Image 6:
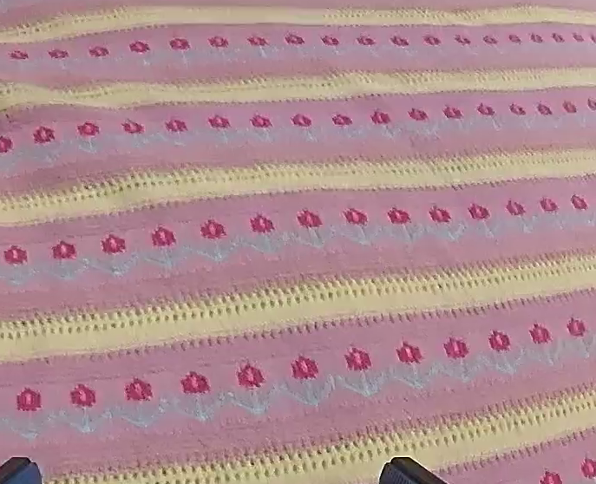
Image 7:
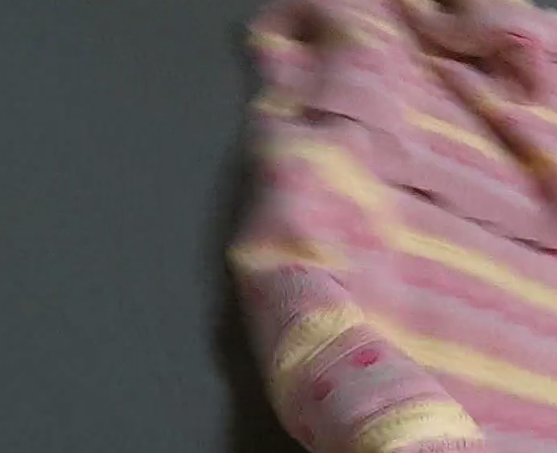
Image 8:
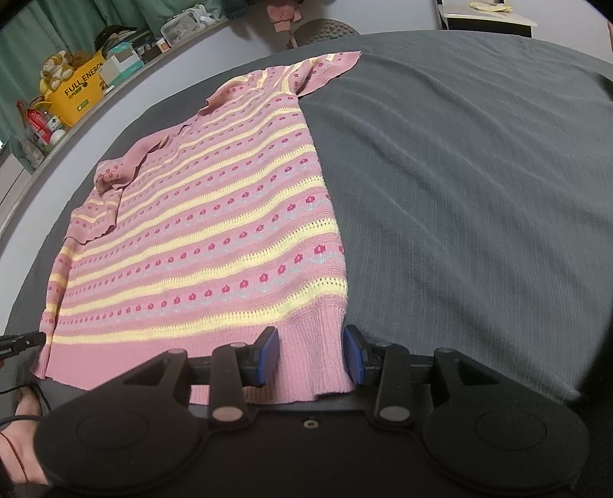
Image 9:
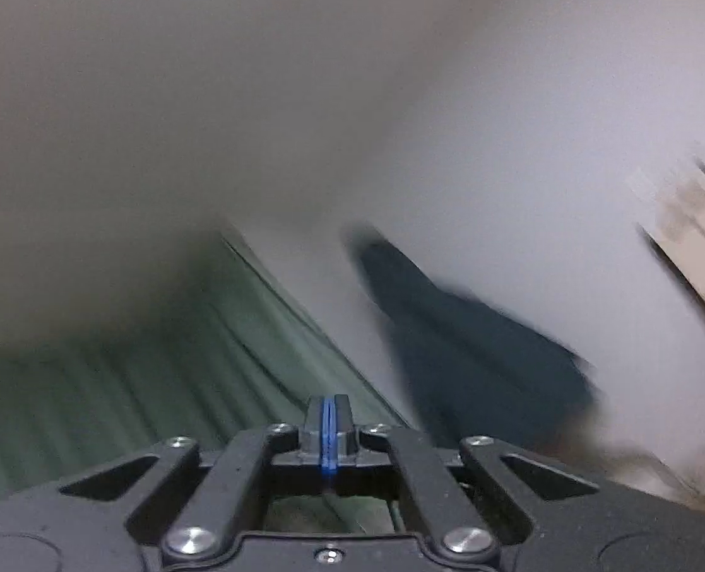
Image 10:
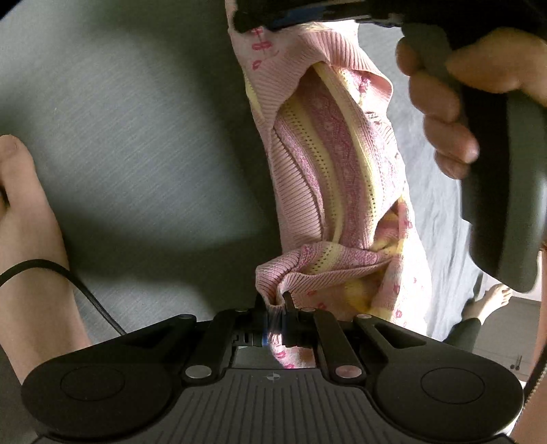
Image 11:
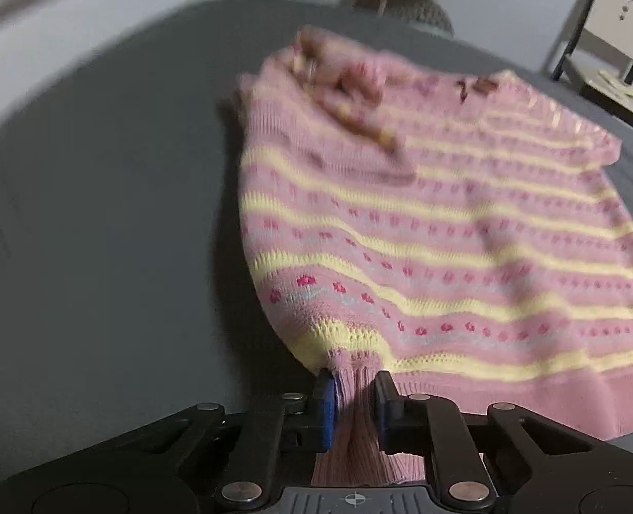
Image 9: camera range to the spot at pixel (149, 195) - 153 centimeters
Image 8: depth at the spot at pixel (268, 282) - 18 centimeters
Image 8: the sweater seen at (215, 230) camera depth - 23 centimeters
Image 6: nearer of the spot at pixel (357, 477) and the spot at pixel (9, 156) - the spot at pixel (357, 477)
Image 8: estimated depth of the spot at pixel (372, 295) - 16 centimeters
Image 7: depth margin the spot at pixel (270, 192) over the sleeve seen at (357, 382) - 8 centimeters
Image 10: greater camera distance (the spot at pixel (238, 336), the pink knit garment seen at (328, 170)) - the pink knit garment seen at (328, 170)
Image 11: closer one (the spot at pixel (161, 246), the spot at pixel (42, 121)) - the spot at pixel (161, 246)
